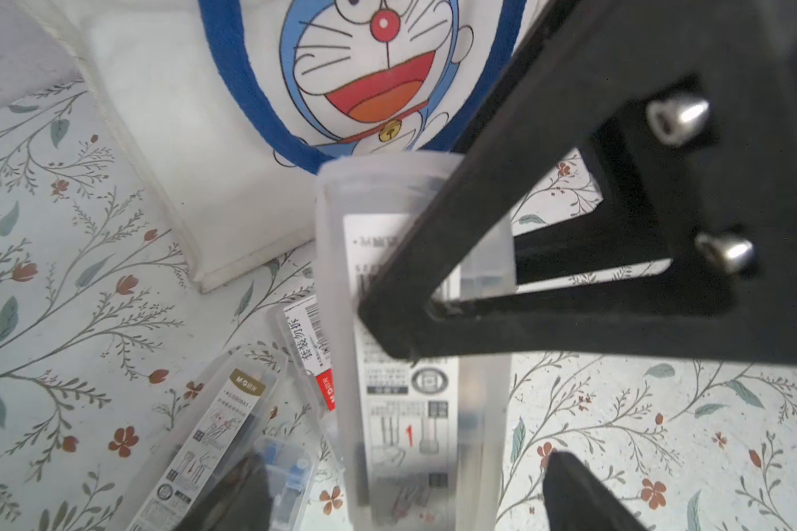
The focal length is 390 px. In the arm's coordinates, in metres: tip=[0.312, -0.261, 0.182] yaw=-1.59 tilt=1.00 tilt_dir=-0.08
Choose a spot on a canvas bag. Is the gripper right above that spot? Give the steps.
Canvas bag: at (244, 80)
Where the gripper would land: (417, 473)
Gap right in the picture ~ -0.067 m
Gap up in the picture ~ 0.127 m
Picture right, in the arm's axes = (cos(yaw), sin(yaw)) = (cos(-1.59), sin(-1.59)) = (-0.019, -1.000)
Picture up, in the arm's axes = (-sin(yaw), cos(yaw)) = (1.000, -0.019)
Move = gap right * picture right + gap up * picture up = -0.067 * (-0.019, -1.000) + 0.127 * (1.000, -0.019) = (0.128, 0.065) m
New position = tip + move = (0.312, -0.261) + (0.128, 0.065) = (0.440, -0.196) m
Distance to move = sqrt(0.128**2 + 0.065**2) = 0.144 m
Lined up (within 0.02 m)? 0.144 >= 0.02, so no
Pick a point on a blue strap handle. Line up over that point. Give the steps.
Blue strap handle: at (224, 16)
Where the gripper would land: (417, 473)
Gap right in the picture ~ -0.069 m
Gap up in the picture ~ 0.130 m
Picture right, in the arm's axes = (cos(yaw), sin(yaw)) = (cos(-1.59), sin(-1.59)) = (-0.019, -1.000)
Picture up, in the arm's axes = (-sin(yaw), cos(yaw)) = (1.000, -0.019)
Move = gap right * picture right + gap up * picture up = -0.069 * (-0.019, -1.000) + 0.130 * (1.000, -0.019) = (0.131, 0.067) m
New position = tip + move = (0.312, -0.261) + (0.131, 0.067) = (0.443, -0.194) m
Distance to move = sqrt(0.131**2 + 0.067**2) = 0.147 m
Lined up before the move (within 0.02 m)? 0.147 >= 0.02, so no
